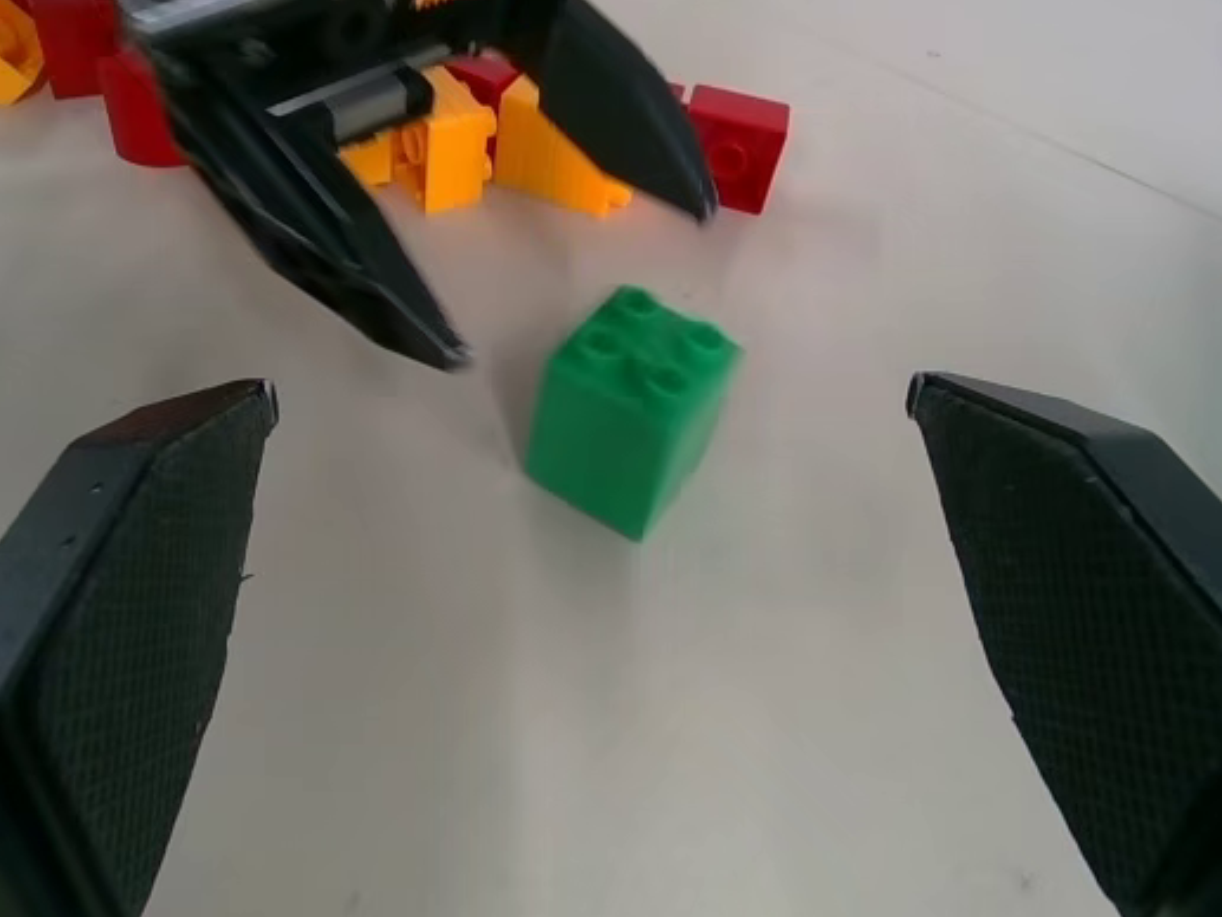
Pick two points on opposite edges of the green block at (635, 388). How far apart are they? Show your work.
Real size: about 4.7 cm
Edges: (569, 502), (680, 312)
Size in the image = sqrt((680 - 569)^2 + (502 - 312)^2) = 220 px
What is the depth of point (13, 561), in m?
0.063
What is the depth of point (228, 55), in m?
0.171
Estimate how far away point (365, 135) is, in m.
0.210
